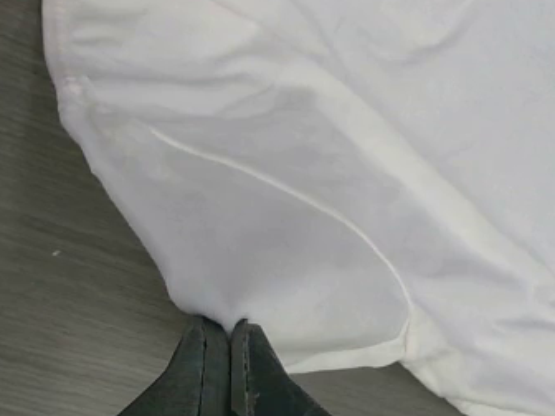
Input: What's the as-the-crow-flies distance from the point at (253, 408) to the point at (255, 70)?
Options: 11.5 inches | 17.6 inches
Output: 11.5 inches
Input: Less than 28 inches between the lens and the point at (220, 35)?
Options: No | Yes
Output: Yes
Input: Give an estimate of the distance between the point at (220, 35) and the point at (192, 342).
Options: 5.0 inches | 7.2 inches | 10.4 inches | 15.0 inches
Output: 10.4 inches
